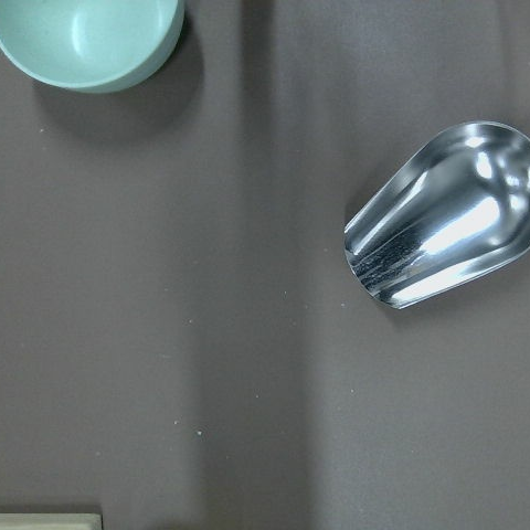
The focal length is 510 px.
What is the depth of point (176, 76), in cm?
39.3
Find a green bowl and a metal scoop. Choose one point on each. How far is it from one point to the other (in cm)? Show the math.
Green bowl: at (74, 44), depth ≈ 38.6 cm
Metal scoop: at (465, 209), depth ≈ 35.2 cm
Gap in the image plane ≈ 31.6 cm
Depth gap = 38.6 - 35.2 = 3.4 cm
Straight-line distance = sqrt(gap in the image plane^2 + depth gap^2) = sqrt(31.6^2 + 3.4^2) = 31.8 cm
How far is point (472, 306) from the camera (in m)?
0.37
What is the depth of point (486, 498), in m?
0.37
